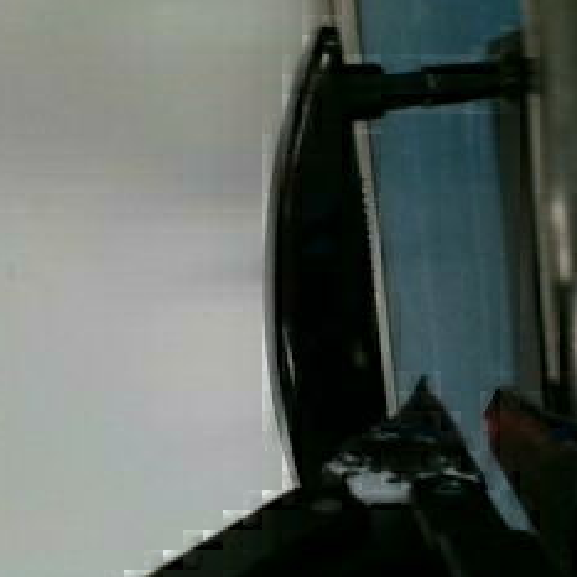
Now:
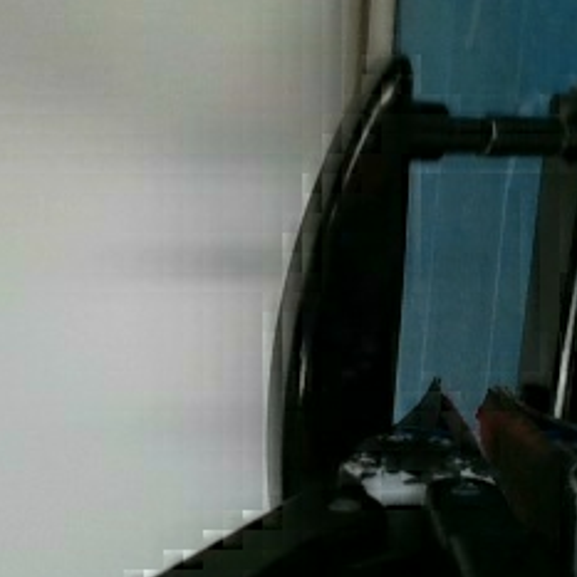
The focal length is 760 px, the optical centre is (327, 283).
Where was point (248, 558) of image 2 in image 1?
on the gripper
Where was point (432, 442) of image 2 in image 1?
on the gripper
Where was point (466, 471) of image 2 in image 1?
on the gripper
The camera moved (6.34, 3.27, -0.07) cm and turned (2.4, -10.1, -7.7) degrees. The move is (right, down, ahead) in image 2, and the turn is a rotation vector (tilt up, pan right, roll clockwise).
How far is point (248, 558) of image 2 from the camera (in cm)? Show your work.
Same point in image 1: it moves with the camera, so can't triangulate
Estimated depth ~ 9.3 cm
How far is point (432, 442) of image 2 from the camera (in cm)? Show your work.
Same point in image 1: it moves with the camera, so can't triangulate
Estimated depth ~ 13.6 cm
